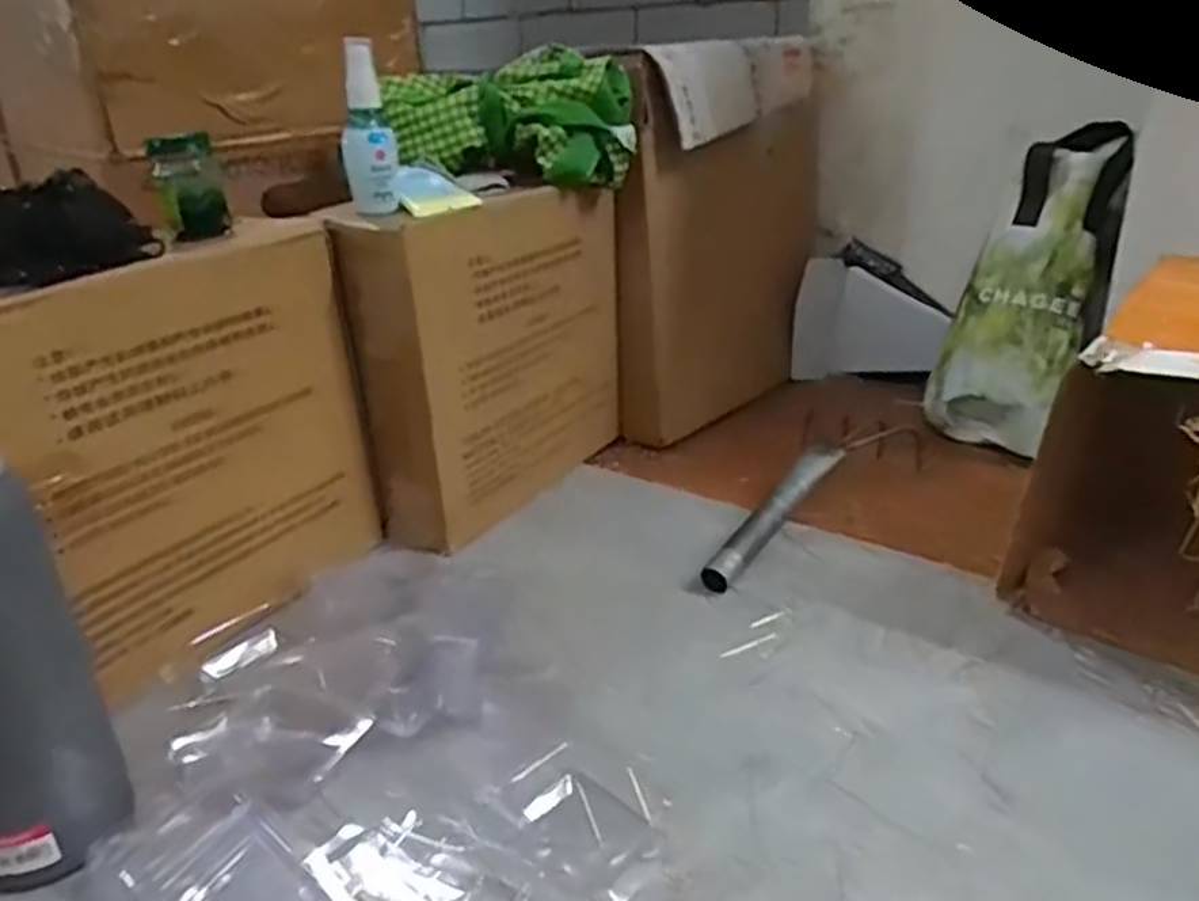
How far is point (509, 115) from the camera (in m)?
0.737
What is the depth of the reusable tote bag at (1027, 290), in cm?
86.8
